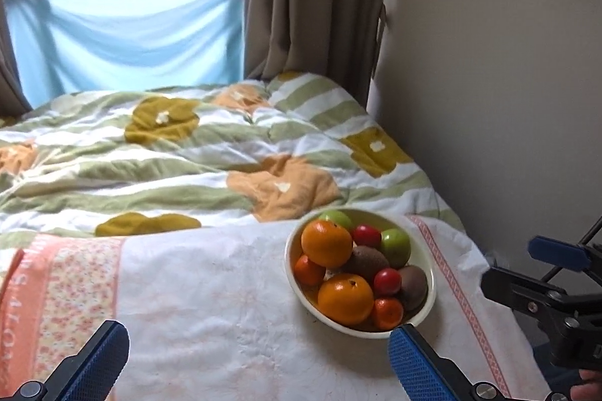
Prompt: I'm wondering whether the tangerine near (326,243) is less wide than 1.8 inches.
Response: no

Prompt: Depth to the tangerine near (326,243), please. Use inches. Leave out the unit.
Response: 12.6

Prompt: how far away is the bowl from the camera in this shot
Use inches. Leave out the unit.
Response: 14.8

